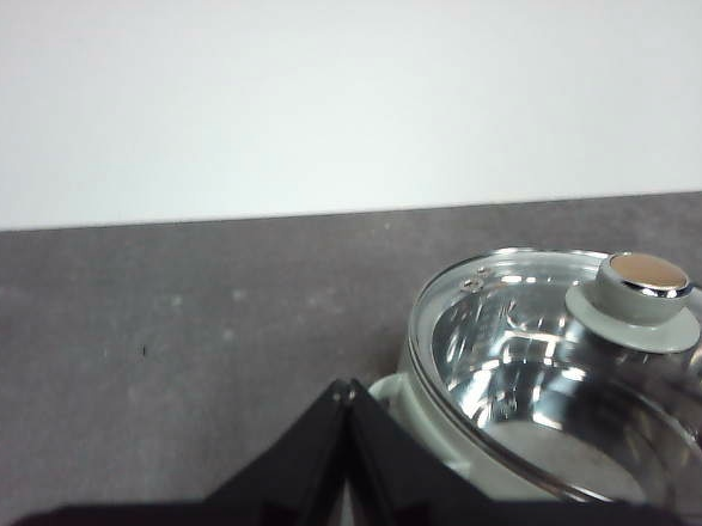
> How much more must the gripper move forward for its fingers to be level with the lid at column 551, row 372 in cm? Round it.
25 cm
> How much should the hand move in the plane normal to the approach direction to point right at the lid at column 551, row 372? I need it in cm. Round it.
right: 16 cm and down: 13 cm
